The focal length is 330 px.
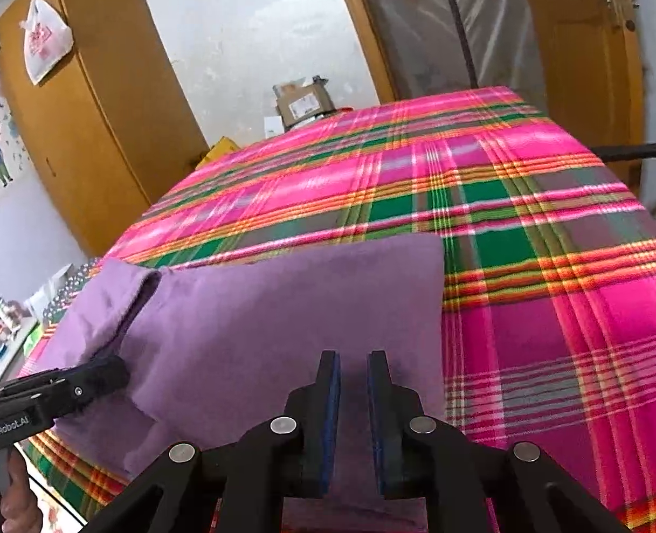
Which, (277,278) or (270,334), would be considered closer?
(270,334)

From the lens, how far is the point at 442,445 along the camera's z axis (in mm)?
67

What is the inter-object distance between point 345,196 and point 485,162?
140 mm

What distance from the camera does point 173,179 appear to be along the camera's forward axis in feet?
4.66

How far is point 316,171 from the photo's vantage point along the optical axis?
1.366ft

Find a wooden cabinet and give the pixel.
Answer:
(88, 91)

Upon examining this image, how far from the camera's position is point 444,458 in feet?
0.20

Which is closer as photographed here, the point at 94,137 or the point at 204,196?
the point at 204,196

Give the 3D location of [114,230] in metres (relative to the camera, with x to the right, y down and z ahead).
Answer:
(-1.029, -0.174, 1.356)

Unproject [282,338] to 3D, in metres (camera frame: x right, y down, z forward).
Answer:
(-0.023, 0.036, 0.165)

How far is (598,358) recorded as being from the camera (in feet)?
0.35

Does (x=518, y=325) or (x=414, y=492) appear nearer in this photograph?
(x=414, y=492)

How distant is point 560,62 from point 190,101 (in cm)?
176.7

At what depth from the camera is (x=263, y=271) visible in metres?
0.21

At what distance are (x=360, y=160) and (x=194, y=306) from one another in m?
0.27

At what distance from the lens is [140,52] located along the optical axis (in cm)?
118.2

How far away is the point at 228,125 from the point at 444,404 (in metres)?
1.75

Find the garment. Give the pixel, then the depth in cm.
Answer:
(277, 312), 18.0 cm

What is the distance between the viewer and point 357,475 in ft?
0.34
